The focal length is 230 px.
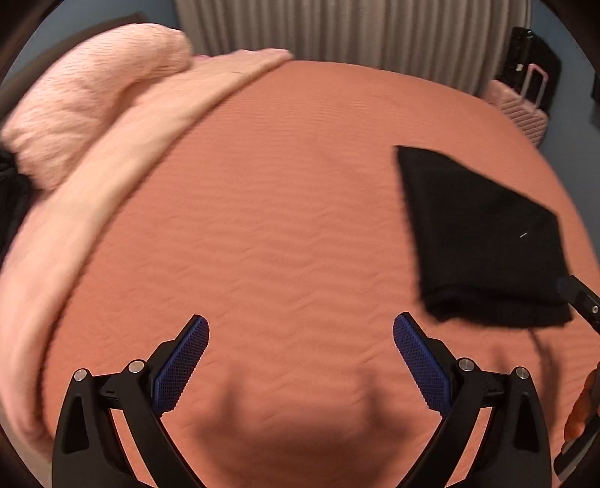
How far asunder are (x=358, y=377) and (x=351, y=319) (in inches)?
2.10

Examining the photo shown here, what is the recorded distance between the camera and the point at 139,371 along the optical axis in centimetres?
6.1

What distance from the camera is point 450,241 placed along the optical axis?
22.1cm

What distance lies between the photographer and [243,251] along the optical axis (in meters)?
0.25

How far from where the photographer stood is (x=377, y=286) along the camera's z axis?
21.9cm

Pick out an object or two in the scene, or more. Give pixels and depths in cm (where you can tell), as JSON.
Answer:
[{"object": "suitcase", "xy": [519, 108]}, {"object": "pillow", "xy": [94, 108]}, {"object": "orange bed", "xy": [262, 210], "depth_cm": 28.3}]

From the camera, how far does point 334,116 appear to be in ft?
1.42

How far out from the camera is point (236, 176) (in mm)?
326

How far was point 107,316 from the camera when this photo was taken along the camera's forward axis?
0.20 metres

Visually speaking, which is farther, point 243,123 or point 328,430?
point 243,123

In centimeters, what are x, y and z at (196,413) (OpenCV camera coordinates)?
(-9.1, 13.9, 15.2)

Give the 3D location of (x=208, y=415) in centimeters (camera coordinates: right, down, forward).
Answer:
(-7.9, 13.8, 15.2)

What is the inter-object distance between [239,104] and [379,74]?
0.62 metres

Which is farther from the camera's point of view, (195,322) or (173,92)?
(173,92)

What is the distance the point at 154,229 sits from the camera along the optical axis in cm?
27.4

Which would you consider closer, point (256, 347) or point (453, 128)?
point (256, 347)

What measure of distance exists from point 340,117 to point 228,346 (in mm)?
470

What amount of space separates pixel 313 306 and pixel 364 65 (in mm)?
1516
